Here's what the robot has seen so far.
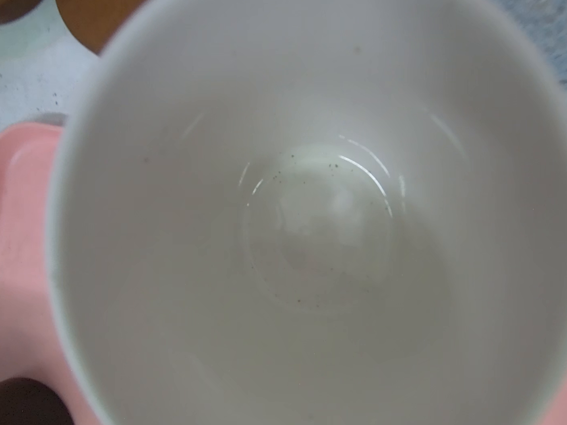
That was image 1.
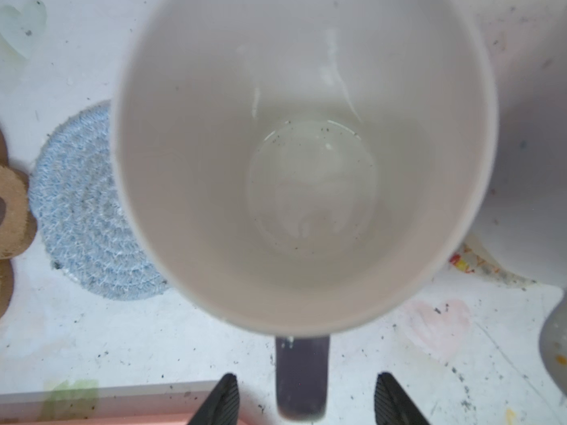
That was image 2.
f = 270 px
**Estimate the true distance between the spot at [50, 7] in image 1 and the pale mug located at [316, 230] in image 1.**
approx. 0.228 meters

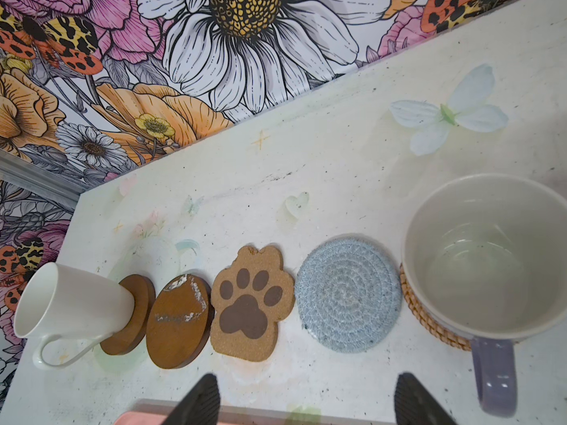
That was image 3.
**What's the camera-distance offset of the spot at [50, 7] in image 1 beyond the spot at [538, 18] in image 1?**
approx. 0.064 meters

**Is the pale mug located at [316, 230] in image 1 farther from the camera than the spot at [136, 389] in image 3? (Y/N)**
N

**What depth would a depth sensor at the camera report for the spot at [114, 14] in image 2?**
approx. 0.178 meters

